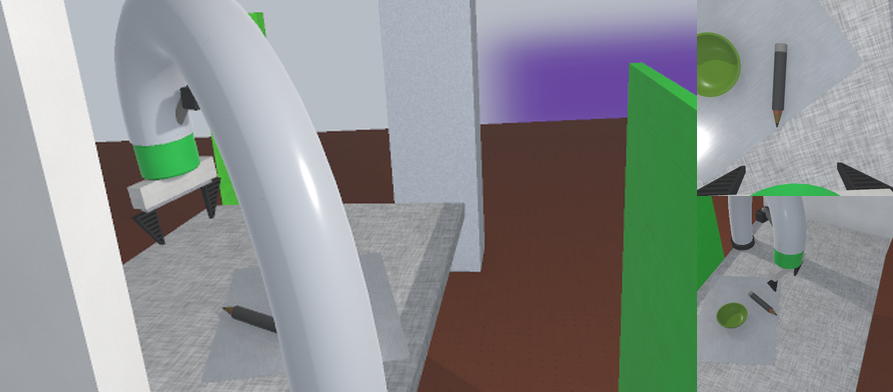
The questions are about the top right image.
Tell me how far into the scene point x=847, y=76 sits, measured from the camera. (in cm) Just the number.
28.2
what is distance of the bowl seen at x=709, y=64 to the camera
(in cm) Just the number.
28.6
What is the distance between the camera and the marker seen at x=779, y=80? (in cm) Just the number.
26.9
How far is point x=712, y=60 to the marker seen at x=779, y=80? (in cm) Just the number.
10.7
